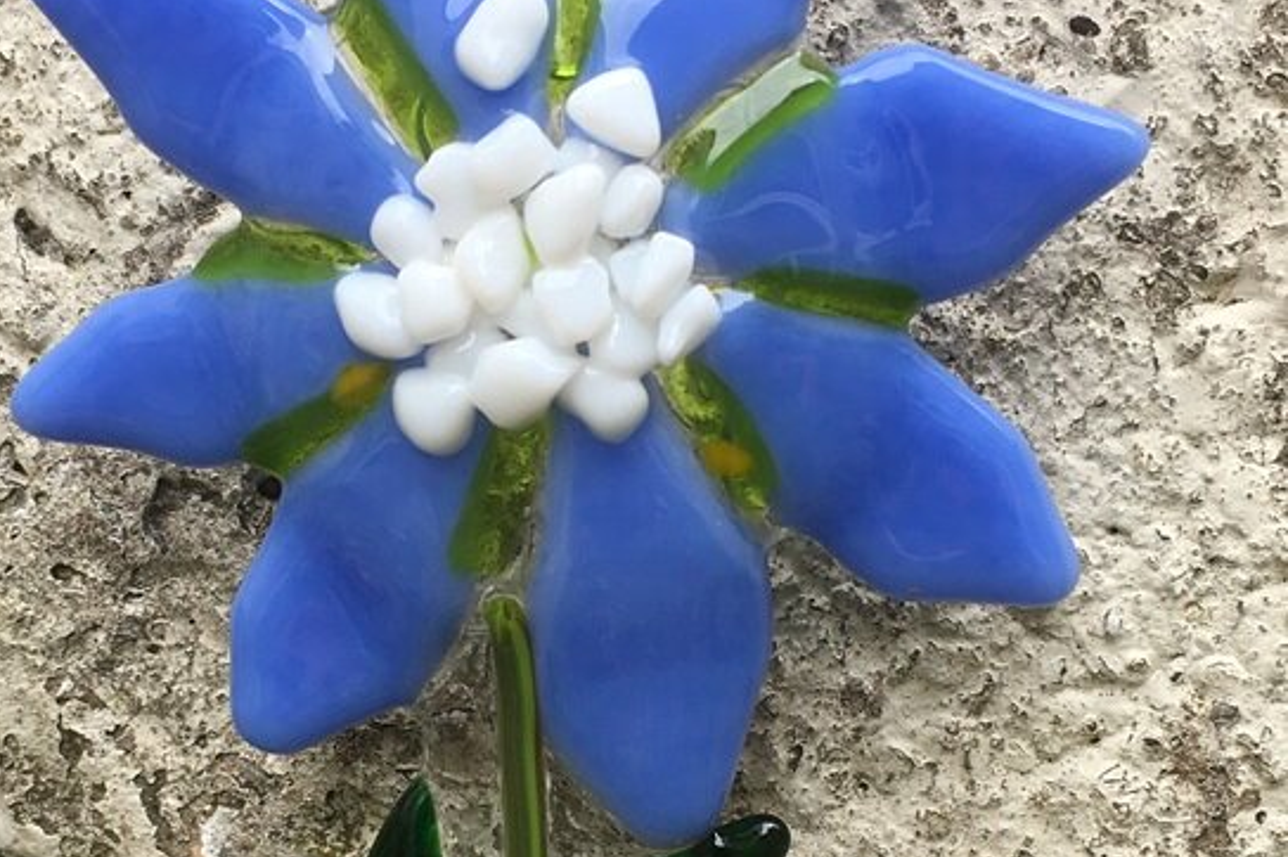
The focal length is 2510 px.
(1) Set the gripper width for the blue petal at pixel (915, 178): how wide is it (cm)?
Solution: 2.9 cm
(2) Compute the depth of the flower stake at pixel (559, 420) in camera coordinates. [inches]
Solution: 12.1 in
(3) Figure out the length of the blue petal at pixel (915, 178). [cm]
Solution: 5.8 cm
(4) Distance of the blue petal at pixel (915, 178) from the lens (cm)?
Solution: 29.5 cm
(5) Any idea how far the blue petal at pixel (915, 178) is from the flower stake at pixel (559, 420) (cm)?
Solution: 5.1 cm
